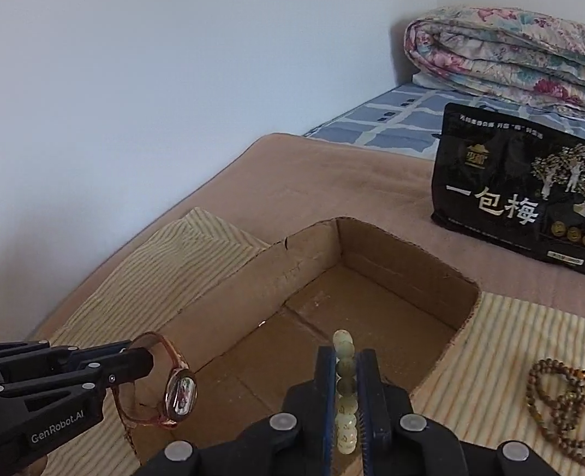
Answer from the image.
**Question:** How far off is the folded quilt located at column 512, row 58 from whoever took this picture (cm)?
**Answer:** 75.3 centimeters

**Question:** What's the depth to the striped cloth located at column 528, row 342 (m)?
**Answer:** 0.233 meters

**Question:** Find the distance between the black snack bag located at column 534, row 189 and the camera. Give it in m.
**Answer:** 0.292 meters

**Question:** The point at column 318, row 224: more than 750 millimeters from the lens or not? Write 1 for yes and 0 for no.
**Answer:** 0

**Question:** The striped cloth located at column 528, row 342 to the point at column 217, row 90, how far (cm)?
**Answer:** 59.3 centimeters

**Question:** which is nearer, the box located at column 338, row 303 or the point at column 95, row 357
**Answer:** the point at column 95, row 357

